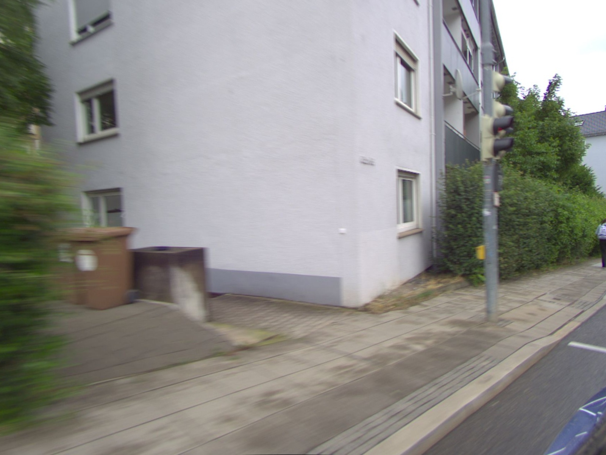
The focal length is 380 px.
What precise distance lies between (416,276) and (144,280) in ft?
20.9

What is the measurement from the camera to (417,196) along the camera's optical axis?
386 inches

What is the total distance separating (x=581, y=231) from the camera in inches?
509

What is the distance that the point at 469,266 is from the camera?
873 centimetres

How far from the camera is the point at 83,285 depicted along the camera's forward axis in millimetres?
5081

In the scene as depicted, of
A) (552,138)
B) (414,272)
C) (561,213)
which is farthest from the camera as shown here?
(552,138)

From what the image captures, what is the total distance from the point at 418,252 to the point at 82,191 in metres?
9.53

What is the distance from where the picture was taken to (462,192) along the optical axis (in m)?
8.56

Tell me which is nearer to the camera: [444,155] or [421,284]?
[421,284]

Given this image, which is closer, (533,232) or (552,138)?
(533,232)

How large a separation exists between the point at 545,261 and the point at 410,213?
18.3ft

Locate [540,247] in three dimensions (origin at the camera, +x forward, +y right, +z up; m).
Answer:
(11.37, 7.00, -0.56)

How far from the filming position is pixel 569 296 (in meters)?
7.71

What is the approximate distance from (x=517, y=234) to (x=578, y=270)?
3.72 metres

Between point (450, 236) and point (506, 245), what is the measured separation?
153cm

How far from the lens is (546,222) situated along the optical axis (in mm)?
11497

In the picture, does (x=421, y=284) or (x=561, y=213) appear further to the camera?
(x=561, y=213)

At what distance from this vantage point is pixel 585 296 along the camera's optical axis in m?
7.88

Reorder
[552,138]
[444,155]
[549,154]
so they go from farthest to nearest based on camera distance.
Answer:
[552,138]
[549,154]
[444,155]

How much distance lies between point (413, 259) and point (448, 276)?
92 cm

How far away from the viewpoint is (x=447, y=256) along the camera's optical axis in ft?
30.8

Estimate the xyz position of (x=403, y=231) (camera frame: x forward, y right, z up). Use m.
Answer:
(8.63, 2.27, -0.08)

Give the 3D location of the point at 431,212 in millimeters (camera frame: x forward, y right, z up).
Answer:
(10646, 3601, 413)
